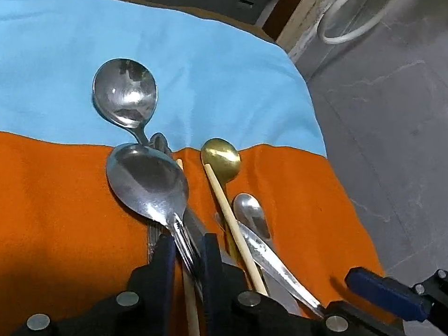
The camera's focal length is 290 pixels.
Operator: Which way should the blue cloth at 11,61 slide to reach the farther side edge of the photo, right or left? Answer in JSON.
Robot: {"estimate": "right"}
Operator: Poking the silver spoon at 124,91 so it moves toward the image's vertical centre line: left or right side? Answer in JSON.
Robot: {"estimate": "left"}
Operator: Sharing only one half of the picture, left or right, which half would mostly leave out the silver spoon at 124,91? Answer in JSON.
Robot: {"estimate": "right"}
